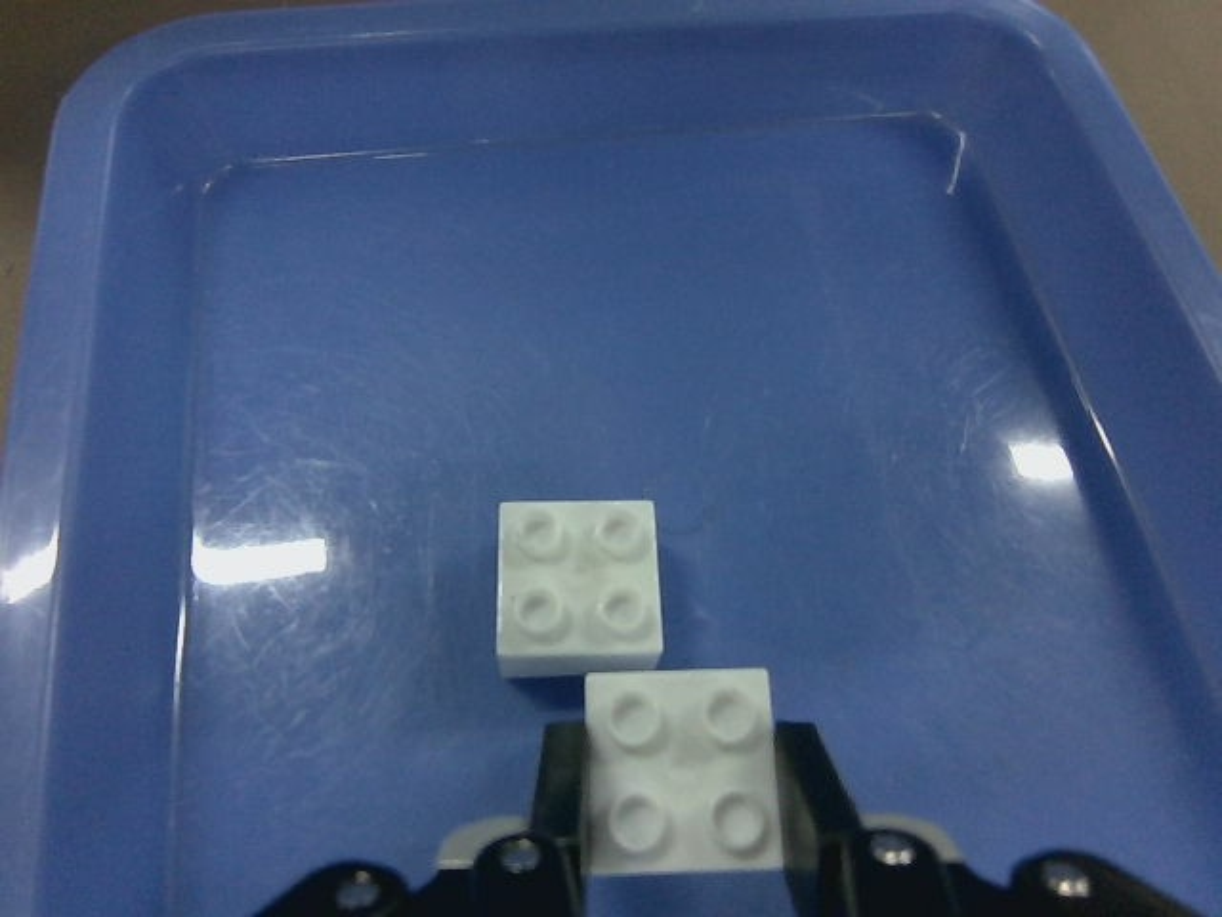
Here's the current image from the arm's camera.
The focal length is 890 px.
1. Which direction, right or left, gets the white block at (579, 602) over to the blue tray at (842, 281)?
right
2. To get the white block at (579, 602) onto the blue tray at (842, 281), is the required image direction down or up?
up
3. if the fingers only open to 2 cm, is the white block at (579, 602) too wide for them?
yes
